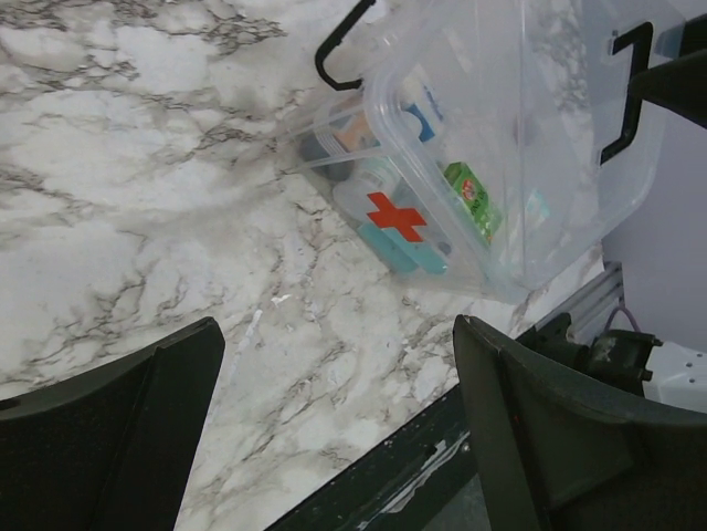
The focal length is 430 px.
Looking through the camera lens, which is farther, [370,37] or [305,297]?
[370,37]

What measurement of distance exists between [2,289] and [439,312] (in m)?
0.374

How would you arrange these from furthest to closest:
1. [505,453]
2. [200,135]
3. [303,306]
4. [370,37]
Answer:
[370,37] > [303,306] > [200,135] > [505,453]

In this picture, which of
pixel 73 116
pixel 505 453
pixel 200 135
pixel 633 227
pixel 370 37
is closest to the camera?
pixel 505 453

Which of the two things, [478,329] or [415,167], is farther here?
[415,167]

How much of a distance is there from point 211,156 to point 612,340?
19.63 inches

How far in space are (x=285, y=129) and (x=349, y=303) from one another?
158mm

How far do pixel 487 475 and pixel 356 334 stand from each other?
11.36 inches

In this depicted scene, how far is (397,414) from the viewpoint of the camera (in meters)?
0.441

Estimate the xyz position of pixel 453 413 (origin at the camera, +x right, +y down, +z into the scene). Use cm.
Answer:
(11.1, 16.4, 50.0)

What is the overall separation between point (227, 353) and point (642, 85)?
327 mm

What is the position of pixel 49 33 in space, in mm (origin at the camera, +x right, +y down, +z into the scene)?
(-175, -135, 243)

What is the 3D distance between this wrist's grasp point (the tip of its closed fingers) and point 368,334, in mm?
265

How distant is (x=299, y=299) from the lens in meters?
0.360

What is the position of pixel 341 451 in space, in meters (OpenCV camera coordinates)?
(-0.014, 0.166, 0.397)

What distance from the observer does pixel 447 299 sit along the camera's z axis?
19.02 inches

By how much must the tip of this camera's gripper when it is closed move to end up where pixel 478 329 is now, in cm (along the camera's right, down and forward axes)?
(4.2, -0.2, -2.3)

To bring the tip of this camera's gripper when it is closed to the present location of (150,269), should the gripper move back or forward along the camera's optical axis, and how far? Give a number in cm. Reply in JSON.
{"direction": "forward", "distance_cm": 13.5}

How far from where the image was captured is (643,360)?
19.16 inches

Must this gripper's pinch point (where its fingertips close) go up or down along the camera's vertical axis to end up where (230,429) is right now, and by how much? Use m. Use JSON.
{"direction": "down", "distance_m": 0.101}

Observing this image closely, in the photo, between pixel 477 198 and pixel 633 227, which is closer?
pixel 477 198

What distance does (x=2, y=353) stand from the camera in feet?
0.778

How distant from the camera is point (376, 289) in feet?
1.358

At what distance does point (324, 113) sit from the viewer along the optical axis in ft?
0.943

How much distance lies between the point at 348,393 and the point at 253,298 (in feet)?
0.437

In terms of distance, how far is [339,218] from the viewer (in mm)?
384

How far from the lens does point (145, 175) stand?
10.99 inches
